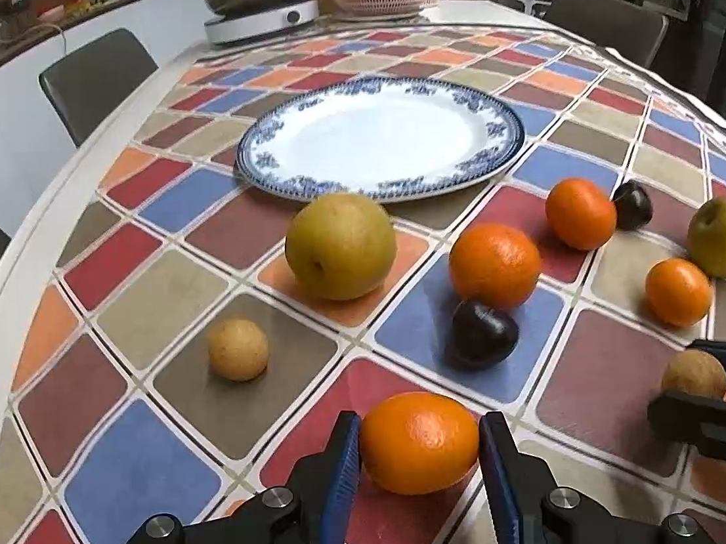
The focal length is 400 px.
Prompt: Which one is farther, camera-wise: the blue-rimmed white plate or the green pear at pixel (724, 237)?
Response: That's the blue-rimmed white plate.

Prompt: Can you tell how far the steel pot is from the camera in meters? No need to be exact.
Response: Maybe 0.56 m.

Prompt: Next: the orange or the yellow pear at pixel (340, 246), which is closer to the camera?
Response: That's the orange.

